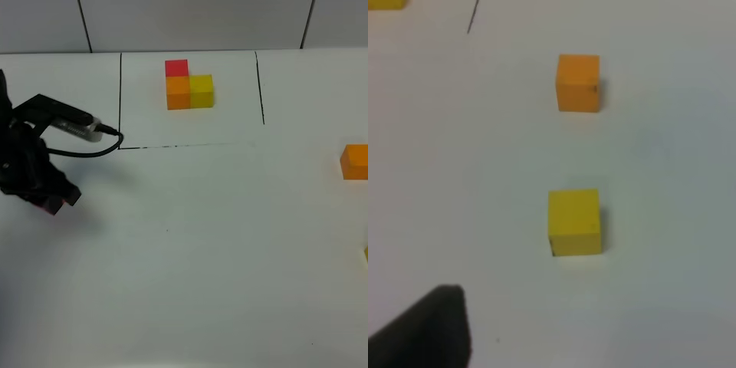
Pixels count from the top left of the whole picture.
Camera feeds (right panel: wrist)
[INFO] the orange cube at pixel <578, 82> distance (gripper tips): 328 mm.
